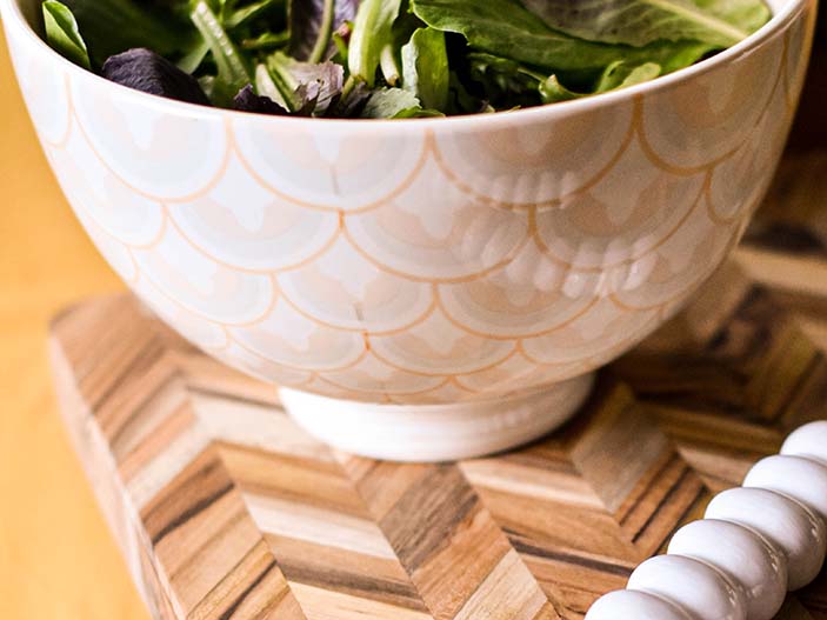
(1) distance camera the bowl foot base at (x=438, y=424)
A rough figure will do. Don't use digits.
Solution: Five hundred seventy-six millimetres.
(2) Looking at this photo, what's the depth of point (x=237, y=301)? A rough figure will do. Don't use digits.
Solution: Five hundred thirteen millimetres.
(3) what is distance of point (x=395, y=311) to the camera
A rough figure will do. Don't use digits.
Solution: Five hundred six millimetres.
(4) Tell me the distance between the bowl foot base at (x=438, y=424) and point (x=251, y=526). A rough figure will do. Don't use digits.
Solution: Fifty-six millimetres.
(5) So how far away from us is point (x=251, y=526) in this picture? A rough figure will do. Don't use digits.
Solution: Five hundred sixty millimetres.
